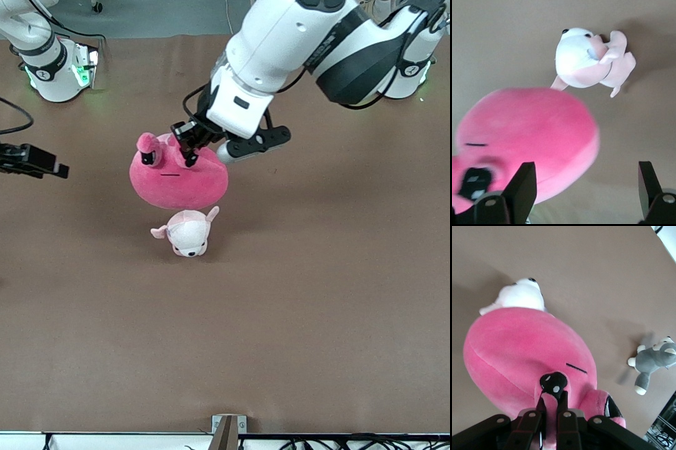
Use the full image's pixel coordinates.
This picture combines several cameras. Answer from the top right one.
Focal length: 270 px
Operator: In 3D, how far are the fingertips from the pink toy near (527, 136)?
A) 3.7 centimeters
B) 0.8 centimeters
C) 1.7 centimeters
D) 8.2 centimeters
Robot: D
